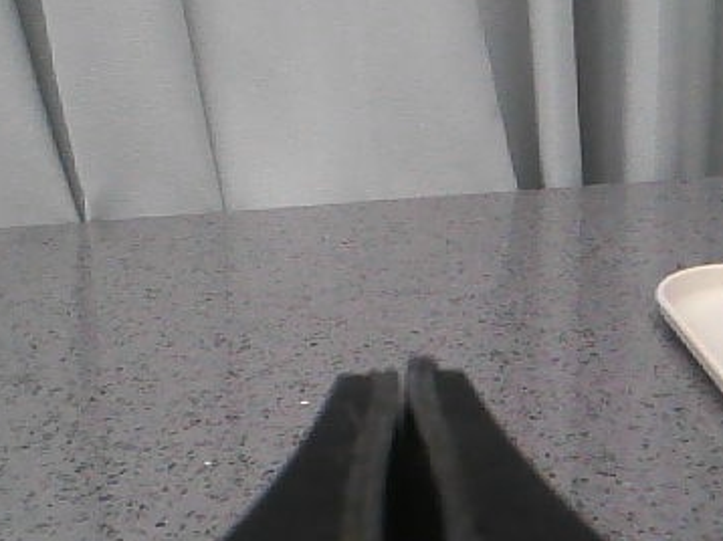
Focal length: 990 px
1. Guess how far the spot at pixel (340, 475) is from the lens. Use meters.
0.093 m
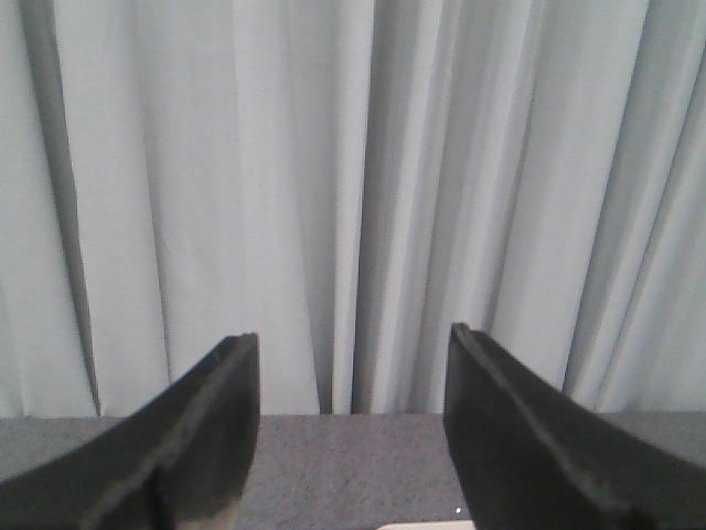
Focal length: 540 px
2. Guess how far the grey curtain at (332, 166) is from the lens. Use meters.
0.650 m
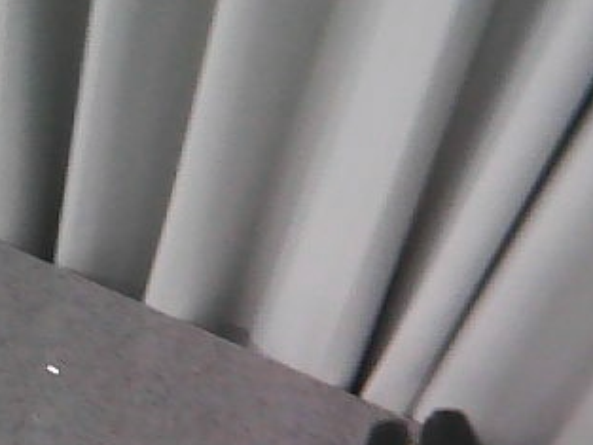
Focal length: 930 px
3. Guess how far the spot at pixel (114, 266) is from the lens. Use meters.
0.815 m
